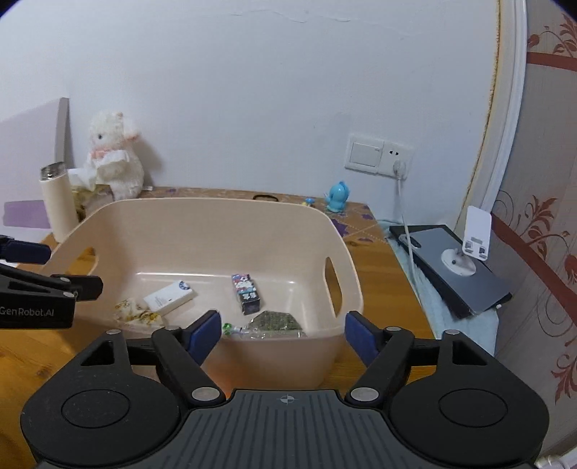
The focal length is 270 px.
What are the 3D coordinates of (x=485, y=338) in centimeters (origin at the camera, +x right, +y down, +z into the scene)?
(45.1, 19.1, 46.5)

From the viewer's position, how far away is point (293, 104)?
0.55m

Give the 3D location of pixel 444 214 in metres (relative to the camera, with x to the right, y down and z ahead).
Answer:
(0.479, -0.121, 0.707)

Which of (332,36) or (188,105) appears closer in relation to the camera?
(332,36)

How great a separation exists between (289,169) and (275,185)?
5.5 cm

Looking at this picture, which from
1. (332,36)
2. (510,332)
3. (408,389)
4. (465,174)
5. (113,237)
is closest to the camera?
(408,389)

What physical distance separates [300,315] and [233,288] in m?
0.10

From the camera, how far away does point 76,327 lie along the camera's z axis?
15.2cm

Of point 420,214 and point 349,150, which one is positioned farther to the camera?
point 420,214

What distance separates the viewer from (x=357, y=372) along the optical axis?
0.28 m

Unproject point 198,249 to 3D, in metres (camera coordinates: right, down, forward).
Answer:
(-0.120, -0.006, 0.360)

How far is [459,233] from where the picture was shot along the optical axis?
719 mm

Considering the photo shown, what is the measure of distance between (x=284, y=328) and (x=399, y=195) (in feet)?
1.83

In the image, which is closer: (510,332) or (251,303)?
(251,303)

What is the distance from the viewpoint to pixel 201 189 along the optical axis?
2.155 ft

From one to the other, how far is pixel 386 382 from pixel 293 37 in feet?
2.13

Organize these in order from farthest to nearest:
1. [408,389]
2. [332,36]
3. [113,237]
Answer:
[332,36], [113,237], [408,389]

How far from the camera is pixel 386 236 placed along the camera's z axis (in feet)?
2.15

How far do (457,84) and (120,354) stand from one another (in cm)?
80.2

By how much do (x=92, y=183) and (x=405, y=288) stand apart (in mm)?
646

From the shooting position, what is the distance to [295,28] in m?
0.45

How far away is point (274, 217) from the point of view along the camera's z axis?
0.34m

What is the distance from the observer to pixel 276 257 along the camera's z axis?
369mm
